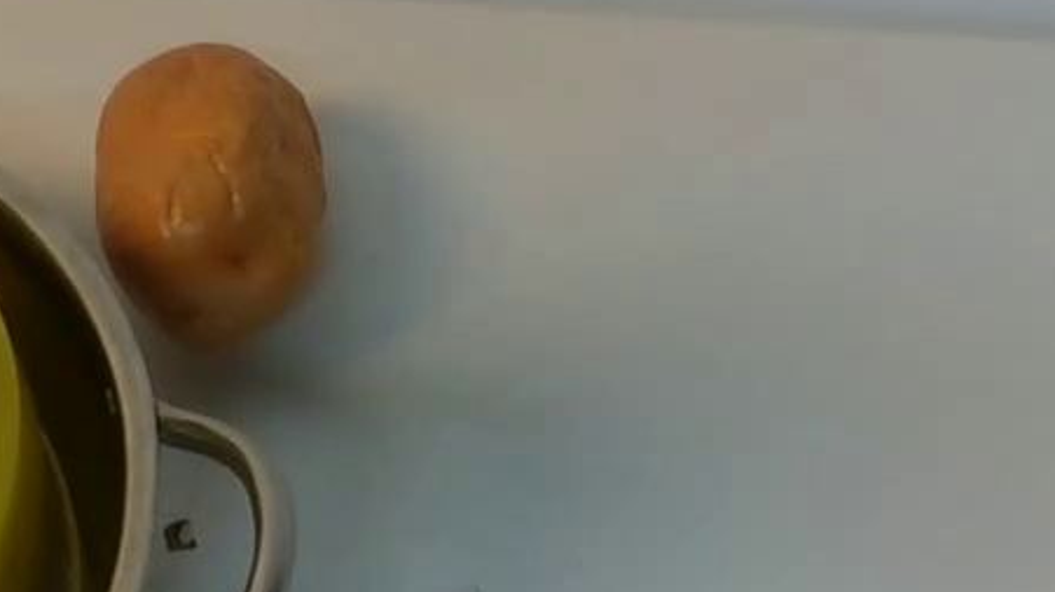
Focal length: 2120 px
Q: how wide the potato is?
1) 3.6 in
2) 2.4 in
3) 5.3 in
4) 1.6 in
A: 2)
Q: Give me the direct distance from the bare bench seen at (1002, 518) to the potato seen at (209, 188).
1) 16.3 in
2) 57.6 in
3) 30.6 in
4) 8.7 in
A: 4)
